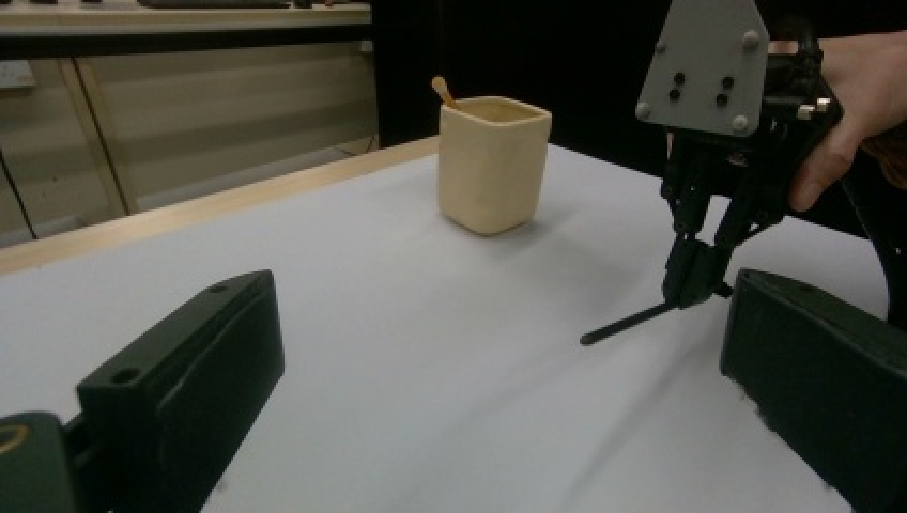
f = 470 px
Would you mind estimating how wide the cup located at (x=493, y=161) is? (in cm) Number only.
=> 9.5
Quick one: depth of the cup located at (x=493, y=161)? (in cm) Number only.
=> 39.8
